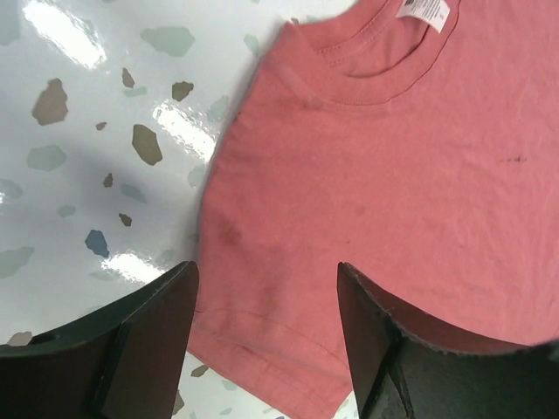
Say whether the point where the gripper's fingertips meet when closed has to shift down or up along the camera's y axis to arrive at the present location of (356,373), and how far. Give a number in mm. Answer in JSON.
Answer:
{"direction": "down", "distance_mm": 28}

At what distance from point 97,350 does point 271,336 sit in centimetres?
18.7

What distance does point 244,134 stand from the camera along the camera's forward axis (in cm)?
19.5

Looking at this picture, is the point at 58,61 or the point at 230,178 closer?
the point at 58,61

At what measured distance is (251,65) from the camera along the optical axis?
0.189 meters

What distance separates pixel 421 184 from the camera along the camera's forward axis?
11.11 inches

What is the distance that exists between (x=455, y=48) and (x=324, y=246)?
187 mm

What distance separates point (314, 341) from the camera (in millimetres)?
264

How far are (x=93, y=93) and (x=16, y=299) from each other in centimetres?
10.3

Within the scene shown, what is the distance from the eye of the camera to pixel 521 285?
0.425 m

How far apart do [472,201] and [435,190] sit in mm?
61

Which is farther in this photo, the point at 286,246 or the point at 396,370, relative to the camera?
the point at 286,246

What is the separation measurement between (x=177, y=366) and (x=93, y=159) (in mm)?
105

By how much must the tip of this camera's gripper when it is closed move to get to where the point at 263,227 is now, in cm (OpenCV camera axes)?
(-0.6, -1.5, 6.9)

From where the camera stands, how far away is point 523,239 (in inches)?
15.67

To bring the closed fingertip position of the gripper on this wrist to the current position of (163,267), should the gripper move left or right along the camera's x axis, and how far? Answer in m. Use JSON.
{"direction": "left", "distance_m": 0.060}

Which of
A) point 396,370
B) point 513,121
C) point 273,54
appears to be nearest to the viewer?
point 396,370

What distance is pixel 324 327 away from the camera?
266mm

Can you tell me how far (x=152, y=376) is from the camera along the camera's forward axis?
0.311ft

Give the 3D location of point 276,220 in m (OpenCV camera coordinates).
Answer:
(-0.006, 0.005, 0.221)

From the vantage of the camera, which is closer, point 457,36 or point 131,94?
point 131,94

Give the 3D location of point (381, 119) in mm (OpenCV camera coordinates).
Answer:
(69, -67, 243)

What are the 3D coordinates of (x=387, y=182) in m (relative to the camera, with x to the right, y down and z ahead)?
(0.079, -0.023, 0.262)

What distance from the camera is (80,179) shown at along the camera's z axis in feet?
0.526

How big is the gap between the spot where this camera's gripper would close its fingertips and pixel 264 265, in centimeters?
7.7

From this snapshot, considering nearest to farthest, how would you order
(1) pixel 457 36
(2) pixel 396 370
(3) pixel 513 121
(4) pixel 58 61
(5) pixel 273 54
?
1. (2) pixel 396 370
2. (4) pixel 58 61
3. (5) pixel 273 54
4. (1) pixel 457 36
5. (3) pixel 513 121
